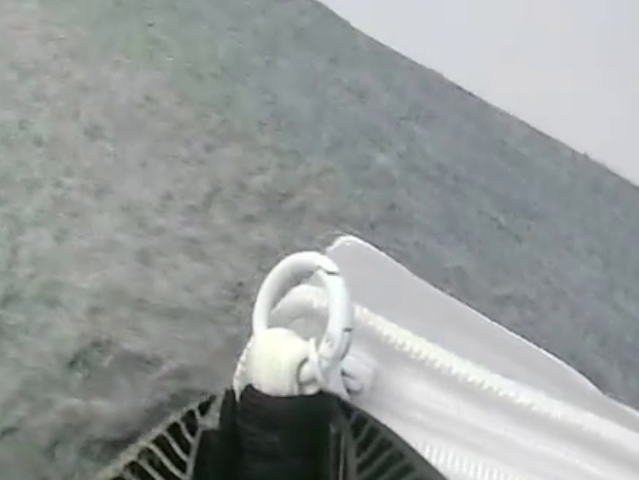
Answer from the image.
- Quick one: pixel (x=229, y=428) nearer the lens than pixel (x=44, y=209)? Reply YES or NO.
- YES
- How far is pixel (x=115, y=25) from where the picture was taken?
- 482 millimetres
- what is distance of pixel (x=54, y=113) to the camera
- 405 millimetres
